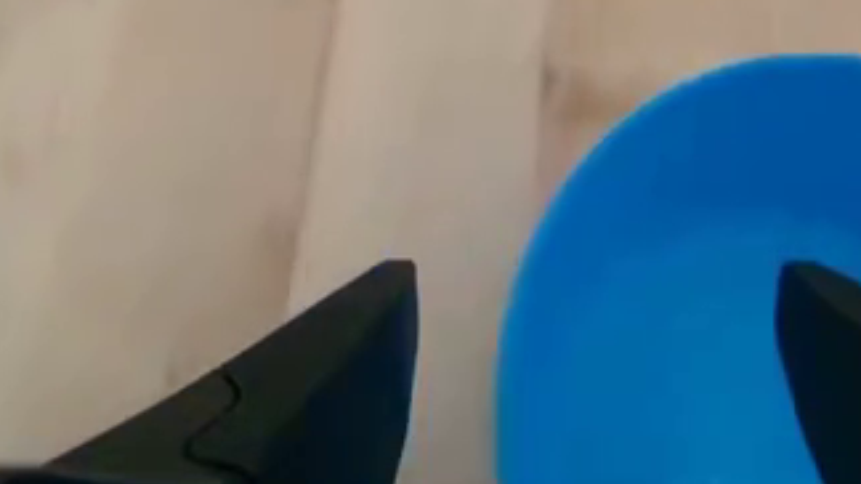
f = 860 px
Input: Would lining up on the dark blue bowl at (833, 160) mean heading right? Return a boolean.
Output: True
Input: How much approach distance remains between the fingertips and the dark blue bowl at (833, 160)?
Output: That'd be 7.0 centimetres.
